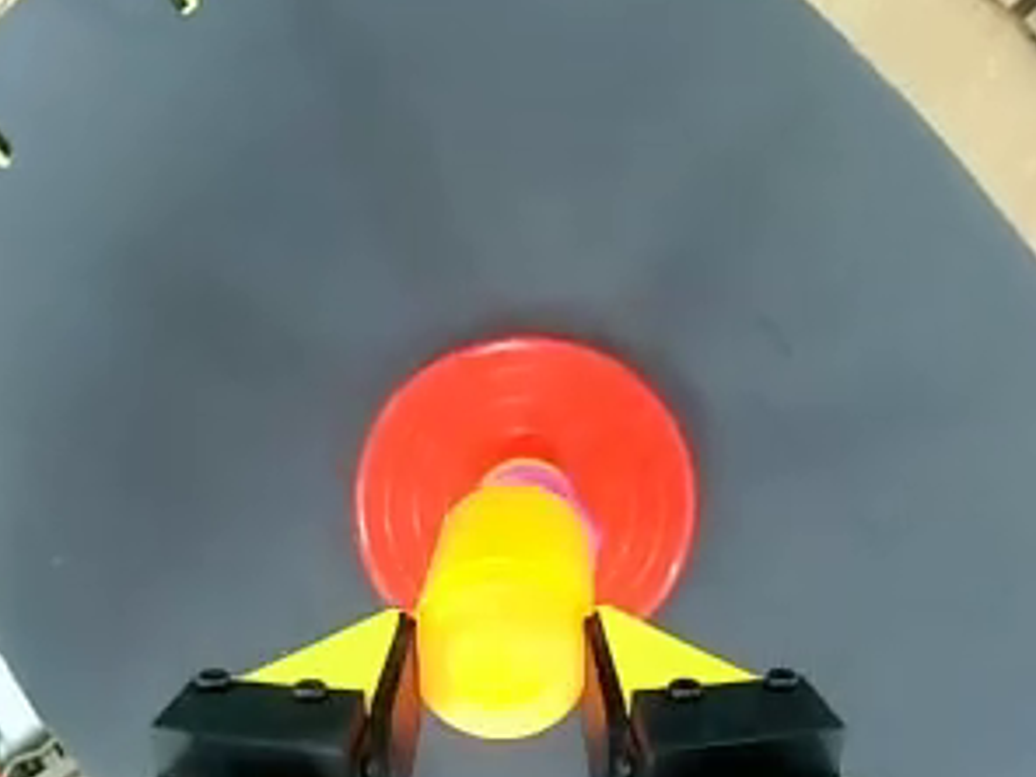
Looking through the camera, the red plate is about 362 millimeters away.
